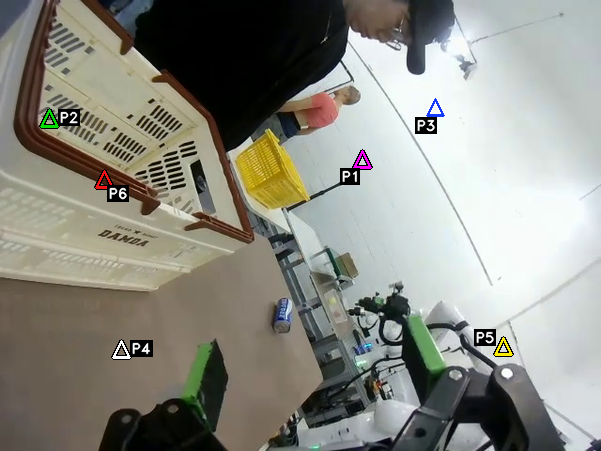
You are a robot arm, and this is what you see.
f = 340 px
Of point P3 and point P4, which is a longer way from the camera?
point P3
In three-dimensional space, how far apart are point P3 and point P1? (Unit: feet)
roughly 3.9 feet
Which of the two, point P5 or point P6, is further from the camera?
point P5
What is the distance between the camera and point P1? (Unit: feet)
roughly 13.8 feet
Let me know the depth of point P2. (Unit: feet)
roughly 1.3 feet
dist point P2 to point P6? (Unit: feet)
roughly 1.0 feet
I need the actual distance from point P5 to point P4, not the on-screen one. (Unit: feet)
roughly 14.8 feet
